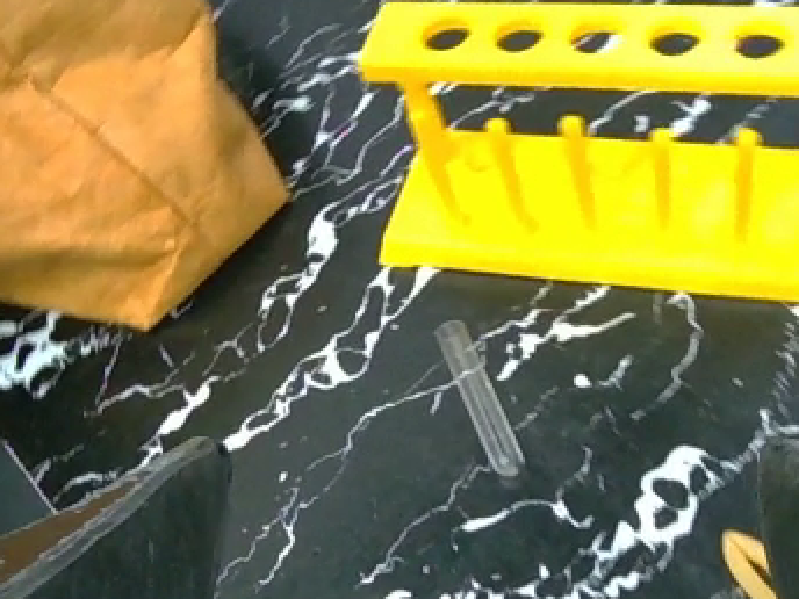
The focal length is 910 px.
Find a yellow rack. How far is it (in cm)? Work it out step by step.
Location: (746, 219)
Edges: (650, 285), (656, 4)
Size in pixels = √((656 − 650)² + (285 − 4)²) = 281 px
True size ≈ 11.6 cm
Depth = focal length × true size / size in pixels = 910 × 11.6 / 281 = 37.6 cm
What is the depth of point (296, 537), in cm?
37.2
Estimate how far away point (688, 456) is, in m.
0.359
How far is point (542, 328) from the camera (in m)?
0.403
